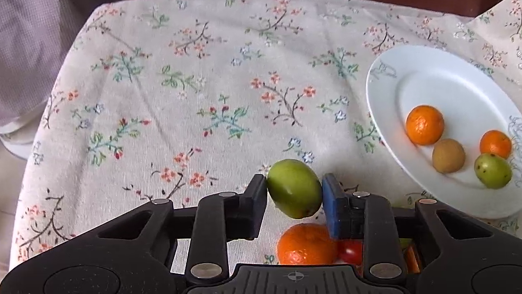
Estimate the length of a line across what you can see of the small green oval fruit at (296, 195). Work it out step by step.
Actual size ≈ 3.1 cm
Edge pixels: (287, 159), (302, 218)
Size in pixels = √((302 − 287)² + (218 − 159)²) = 61 px
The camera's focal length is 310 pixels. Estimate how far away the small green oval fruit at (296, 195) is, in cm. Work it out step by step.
Distance = focal length × actual size / size in pixels = 310 × 3.1 / 61 = 15.8 cm
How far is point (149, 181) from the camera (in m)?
0.18
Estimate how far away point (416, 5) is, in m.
0.39
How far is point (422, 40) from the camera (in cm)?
34.7
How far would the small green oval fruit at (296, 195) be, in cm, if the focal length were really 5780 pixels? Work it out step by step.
Distance = focal length × actual size / size in pixels = 5780 × 3.1 / 61 = 293.7 cm
